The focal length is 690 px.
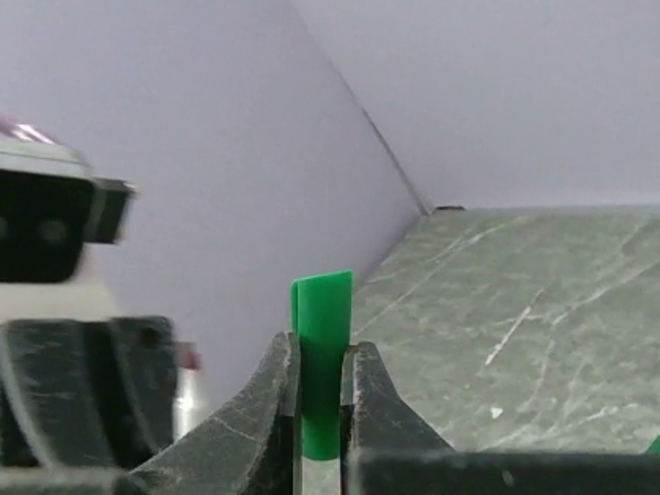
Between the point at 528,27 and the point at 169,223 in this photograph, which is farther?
the point at 169,223

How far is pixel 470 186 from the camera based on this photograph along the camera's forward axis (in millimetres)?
907

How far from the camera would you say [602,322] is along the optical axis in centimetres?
60.7

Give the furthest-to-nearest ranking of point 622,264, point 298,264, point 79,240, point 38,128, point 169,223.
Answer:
point 298,264, point 169,223, point 38,128, point 622,264, point 79,240

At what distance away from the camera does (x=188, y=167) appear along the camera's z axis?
79.6 cm

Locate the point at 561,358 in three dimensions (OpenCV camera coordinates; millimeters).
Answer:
(208, 100, 602)

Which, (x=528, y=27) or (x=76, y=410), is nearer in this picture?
(x=76, y=410)

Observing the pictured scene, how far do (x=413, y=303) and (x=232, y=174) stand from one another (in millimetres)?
266

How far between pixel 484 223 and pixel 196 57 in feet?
1.32

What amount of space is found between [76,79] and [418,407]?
1.587 ft

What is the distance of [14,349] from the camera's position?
0.630 ft

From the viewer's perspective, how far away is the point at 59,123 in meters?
0.71

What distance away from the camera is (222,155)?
821 millimetres

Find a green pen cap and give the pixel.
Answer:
[320,355]

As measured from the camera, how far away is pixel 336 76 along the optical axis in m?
0.91

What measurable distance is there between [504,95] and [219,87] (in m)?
0.33

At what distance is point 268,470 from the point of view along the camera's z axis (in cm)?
8.0

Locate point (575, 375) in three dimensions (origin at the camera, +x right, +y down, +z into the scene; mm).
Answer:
(212, 111, 576)
